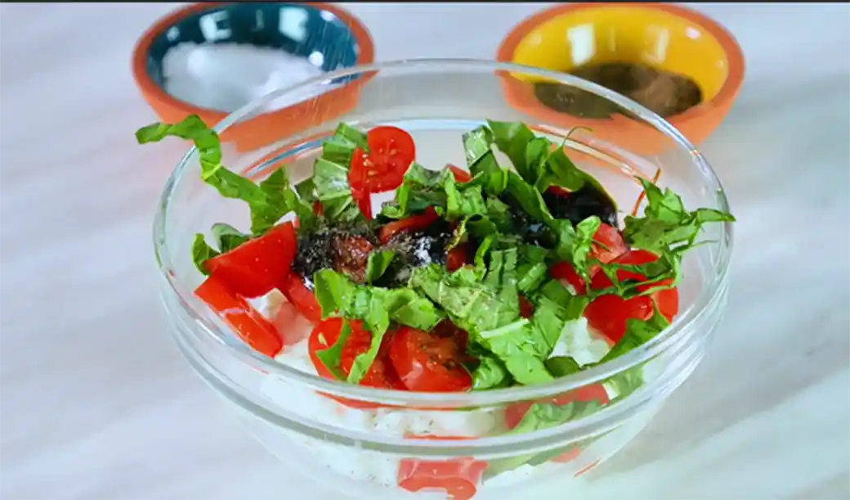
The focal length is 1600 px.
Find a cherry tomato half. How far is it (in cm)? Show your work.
Pixel: (632, 308)
Edges: (588, 322), (668, 281)
Apparent size = √((668 - 588)² + (322 - 281)²) = 90 px
True size ≈ 2.4 cm
Depth = focal length × true size / apparent size = 1600 × 2.4 / 90 = 42.7 cm
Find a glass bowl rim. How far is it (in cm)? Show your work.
Pixel: (450, 398)
Edges: (157, 262), (731, 249)
Apparent size = √((731 - 157)² + (262 - 249)²) = 574 px
True size ≈ 14.2 cm
Depth = focal length × true size / apparent size = 1600 × 14.2 / 574 = 39.6 cm
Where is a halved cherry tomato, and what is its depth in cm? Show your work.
Pixel: (349, 354)
Edges: (315, 326), (403, 389)
Apparent size = √((403 - 315)² + (389 - 326)²) = 108 px
True size ≈ 2.7 cm
Depth = focal length × true size / apparent size = 1600 × 2.7 / 108 = 40.0 cm
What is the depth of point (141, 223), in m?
0.528
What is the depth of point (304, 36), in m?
0.596
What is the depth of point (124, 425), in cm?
45.5
